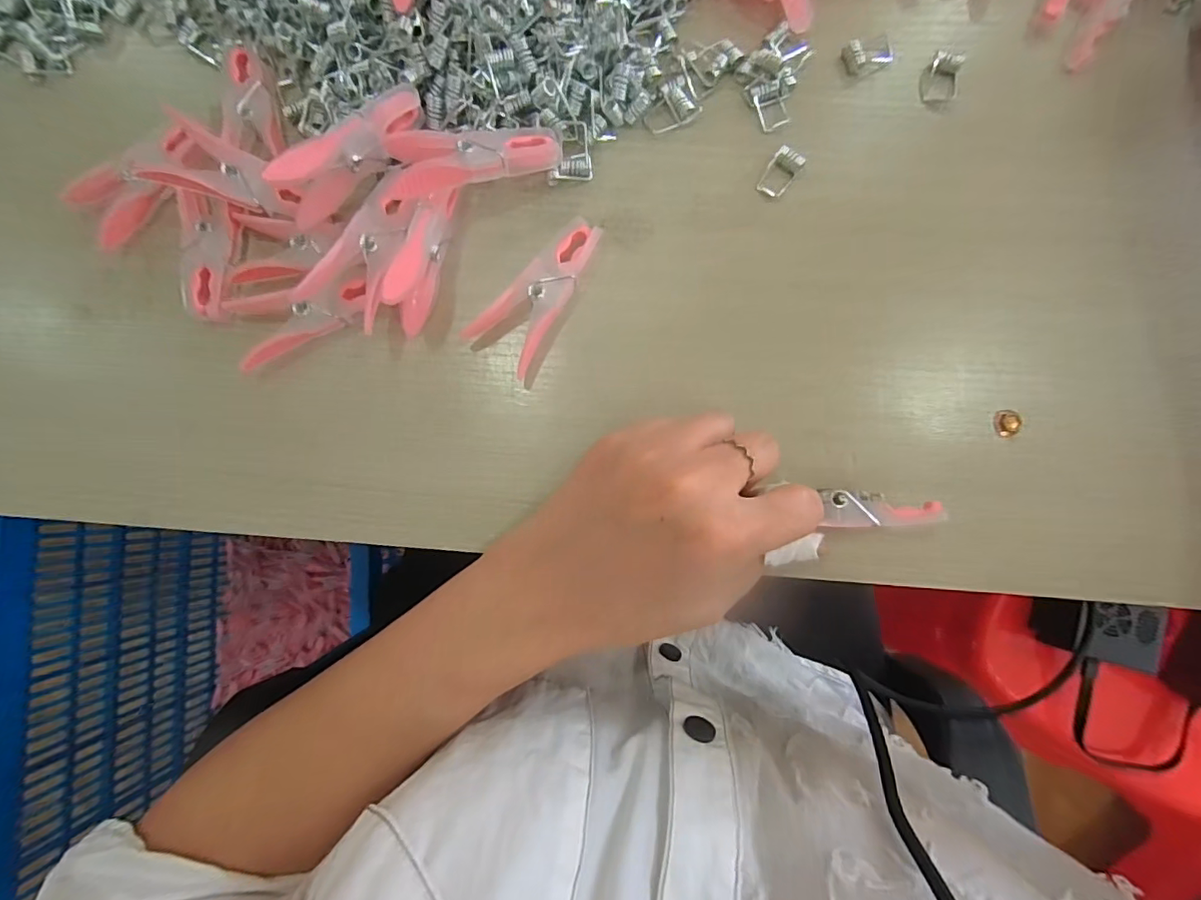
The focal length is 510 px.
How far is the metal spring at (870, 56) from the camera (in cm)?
25.0
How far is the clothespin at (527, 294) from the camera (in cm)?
24.1
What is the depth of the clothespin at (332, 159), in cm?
22.9
